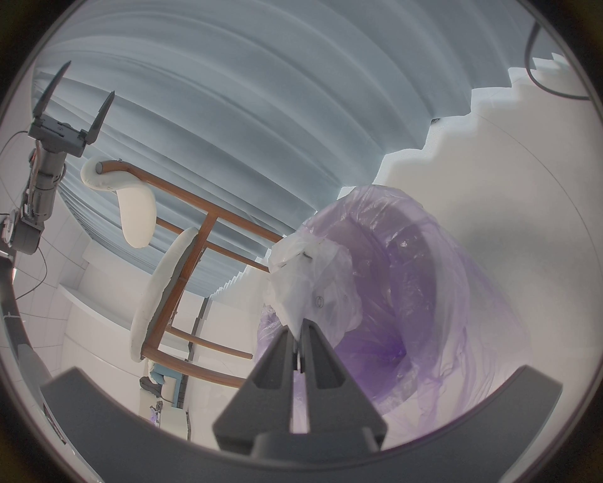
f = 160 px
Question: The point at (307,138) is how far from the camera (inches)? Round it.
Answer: 18 in

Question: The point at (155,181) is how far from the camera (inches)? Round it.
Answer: 12 in

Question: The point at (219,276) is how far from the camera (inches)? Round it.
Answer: 63 in

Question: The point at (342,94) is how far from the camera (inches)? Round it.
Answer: 14 in

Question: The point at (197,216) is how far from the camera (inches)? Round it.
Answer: 30 in

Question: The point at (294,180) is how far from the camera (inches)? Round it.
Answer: 21 in

